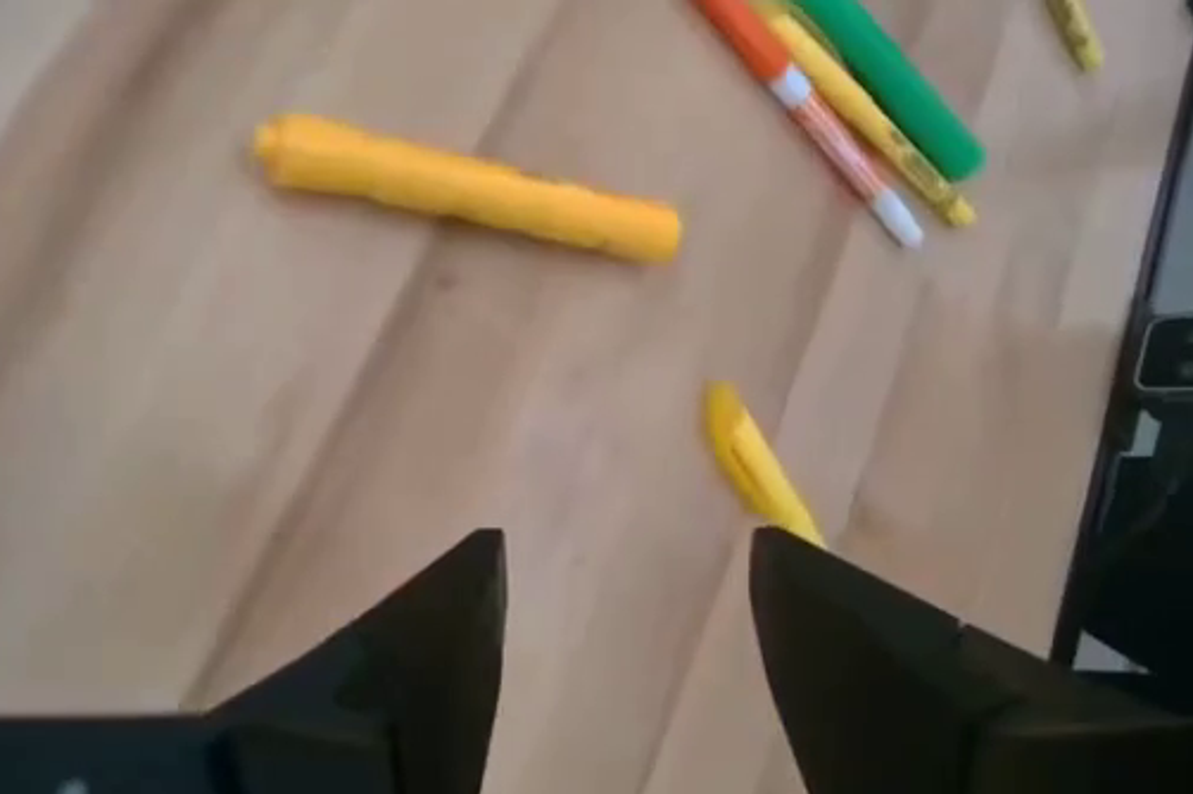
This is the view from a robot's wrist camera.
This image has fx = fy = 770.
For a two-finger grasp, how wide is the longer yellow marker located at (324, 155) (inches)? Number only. 0.6
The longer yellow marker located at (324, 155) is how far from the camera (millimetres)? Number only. 189
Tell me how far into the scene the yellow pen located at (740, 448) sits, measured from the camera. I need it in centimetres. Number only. 26.3
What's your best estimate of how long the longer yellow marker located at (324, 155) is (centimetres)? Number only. 12.4
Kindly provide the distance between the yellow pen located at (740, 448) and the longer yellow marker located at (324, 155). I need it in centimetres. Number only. 15.8
